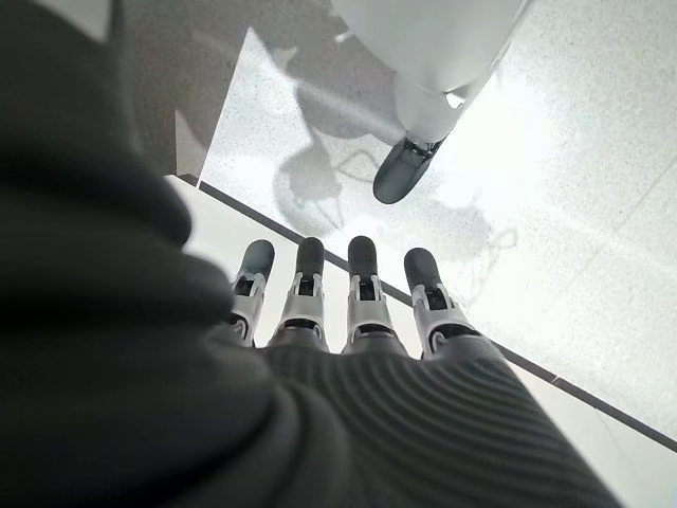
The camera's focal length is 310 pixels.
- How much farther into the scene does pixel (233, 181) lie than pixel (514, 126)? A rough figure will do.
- Roughly 14 cm farther from the camera.
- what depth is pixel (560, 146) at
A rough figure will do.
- 45 cm from the camera.
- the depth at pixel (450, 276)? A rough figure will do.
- Looks like 55 cm.
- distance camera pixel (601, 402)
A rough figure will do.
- Roughly 53 cm from the viewpoint.
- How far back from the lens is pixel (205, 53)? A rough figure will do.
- It's about 54 cm away.
